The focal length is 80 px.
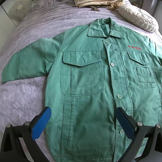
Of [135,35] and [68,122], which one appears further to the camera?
[135,35]

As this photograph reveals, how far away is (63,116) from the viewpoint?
0.206 m

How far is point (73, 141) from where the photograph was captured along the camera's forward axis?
0.567 ft

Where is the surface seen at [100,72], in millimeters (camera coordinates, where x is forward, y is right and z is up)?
(240, 64, 27)

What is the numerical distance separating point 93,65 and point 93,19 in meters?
0.336

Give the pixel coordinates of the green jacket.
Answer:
[88,87]

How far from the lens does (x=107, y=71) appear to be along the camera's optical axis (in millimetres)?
238

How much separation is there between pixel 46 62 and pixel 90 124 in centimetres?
26.3

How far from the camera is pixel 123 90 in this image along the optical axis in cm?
21.0

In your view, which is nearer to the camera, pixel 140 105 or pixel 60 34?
pixel 140 105

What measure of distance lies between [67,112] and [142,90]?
25.8 cm

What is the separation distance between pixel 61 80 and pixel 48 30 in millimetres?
359

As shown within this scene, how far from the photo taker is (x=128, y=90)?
208mm

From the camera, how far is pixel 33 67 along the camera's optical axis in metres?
0.277

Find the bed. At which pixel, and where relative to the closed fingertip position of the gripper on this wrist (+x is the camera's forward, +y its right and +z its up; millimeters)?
(23, 94), offset (126, -244, -14)

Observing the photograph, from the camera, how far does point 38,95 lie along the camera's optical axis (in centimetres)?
24.6

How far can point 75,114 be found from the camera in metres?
0.207

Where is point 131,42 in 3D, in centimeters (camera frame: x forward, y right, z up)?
(26.8, 23.6, 18.6)
